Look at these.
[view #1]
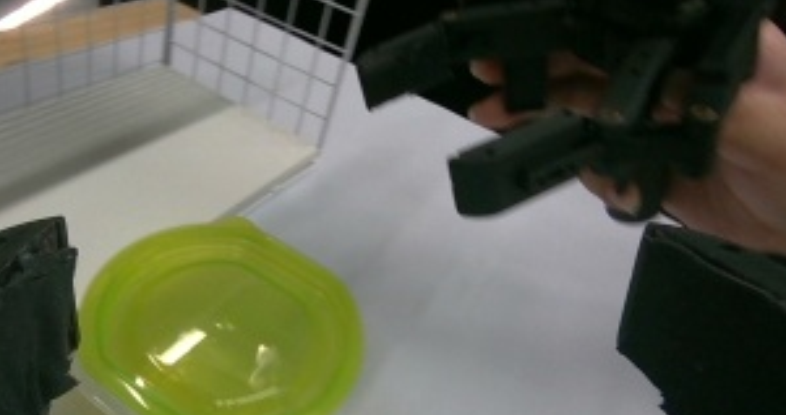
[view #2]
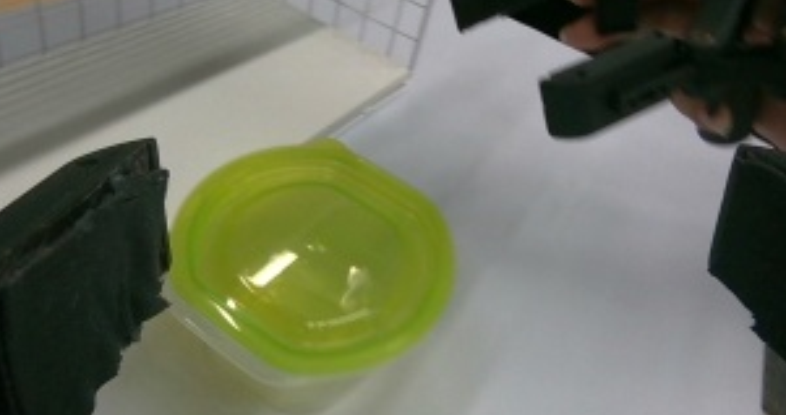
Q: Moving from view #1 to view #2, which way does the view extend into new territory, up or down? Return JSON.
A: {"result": "down"}
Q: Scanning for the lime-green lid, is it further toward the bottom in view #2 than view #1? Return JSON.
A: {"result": "no"}
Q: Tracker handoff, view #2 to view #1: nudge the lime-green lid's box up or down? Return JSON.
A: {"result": "down"}
